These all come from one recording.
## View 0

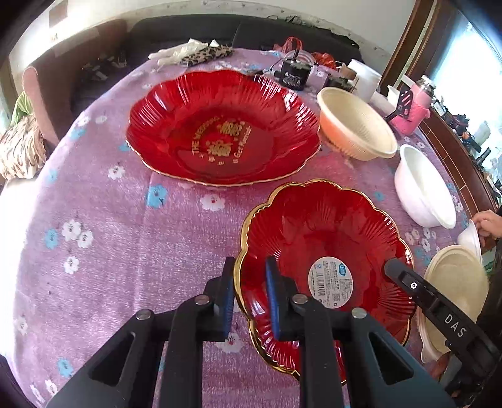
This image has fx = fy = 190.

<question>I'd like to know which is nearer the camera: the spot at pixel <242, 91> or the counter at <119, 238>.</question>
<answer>counter at <119, 238></answer>
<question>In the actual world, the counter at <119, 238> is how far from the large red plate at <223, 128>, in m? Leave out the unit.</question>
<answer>0.170</answer>
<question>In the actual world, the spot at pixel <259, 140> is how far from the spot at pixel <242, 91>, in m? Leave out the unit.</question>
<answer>0.081</answer>
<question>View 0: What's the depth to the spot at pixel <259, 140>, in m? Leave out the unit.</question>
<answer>0.219</answer>
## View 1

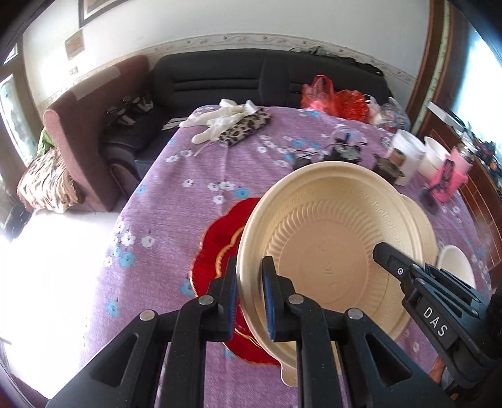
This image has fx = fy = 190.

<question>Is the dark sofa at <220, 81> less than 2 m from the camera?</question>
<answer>yes</answer>
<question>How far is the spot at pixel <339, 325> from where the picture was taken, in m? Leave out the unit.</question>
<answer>0.063</answer>
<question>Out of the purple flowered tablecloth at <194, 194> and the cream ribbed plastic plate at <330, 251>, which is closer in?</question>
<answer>cream ribbed plastic plate</answer>
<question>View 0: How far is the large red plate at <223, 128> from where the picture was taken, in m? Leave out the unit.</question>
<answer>0.221</answer>
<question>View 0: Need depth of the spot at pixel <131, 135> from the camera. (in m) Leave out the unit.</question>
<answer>0.142</answer>
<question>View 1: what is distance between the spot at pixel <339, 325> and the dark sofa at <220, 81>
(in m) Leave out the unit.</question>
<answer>1.412</answer>
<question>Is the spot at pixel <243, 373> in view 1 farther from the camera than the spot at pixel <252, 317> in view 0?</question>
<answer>yes</answer>
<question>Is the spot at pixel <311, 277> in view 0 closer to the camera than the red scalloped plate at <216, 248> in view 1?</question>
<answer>yes</answer>
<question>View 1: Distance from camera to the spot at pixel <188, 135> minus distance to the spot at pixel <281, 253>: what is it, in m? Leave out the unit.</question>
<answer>0.265</answer>
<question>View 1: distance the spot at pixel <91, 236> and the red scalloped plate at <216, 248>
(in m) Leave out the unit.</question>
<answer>1.418</answer>
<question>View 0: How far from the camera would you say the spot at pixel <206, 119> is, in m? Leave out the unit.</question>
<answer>0.222</answer>
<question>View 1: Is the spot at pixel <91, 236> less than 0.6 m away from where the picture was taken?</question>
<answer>no</answer>
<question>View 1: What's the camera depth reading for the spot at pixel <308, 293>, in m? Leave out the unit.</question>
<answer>0.140</answer>
